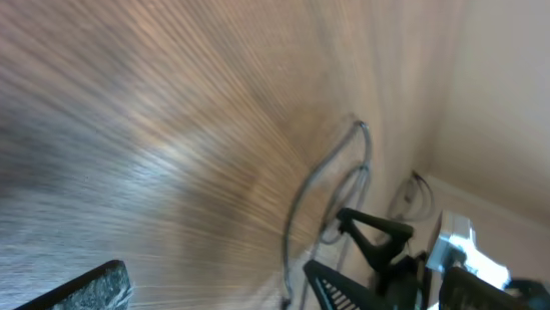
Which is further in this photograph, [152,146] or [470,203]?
[470,203]

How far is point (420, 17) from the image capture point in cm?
31.0

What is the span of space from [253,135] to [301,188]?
0.291ft

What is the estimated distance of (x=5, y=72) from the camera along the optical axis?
0.257 feet

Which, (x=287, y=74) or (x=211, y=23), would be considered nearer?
(x=211, y=23)

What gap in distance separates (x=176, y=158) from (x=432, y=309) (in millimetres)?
244

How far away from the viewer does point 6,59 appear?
0.078m

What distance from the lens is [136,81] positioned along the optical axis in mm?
105

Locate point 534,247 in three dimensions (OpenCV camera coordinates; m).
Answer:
(0.745, 0.265, 0.883)

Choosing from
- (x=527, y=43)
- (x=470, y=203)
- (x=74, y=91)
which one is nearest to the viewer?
(x=74, y=91)

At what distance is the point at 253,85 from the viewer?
0.153m

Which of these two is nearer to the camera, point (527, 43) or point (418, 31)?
point (418, 31)

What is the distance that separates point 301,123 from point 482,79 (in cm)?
50.9

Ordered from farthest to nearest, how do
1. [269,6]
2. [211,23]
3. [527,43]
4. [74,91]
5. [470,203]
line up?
1. [470,203]
2. [527,43]
3. [269,6]
4. [211,23]
5. [74,91]

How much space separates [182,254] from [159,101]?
0.081 m

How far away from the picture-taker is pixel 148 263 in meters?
0.143

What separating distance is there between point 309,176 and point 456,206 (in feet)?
3.095

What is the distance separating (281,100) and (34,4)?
0.114 meters

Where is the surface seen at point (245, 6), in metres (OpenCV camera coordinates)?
(-0.011, -0.058, 0.129)

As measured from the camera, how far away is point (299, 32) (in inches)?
6.46

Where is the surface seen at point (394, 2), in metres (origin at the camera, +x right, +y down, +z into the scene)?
(0.090, -0.115, 0.244)

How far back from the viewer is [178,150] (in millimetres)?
131

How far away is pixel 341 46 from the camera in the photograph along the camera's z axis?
0.674 feet
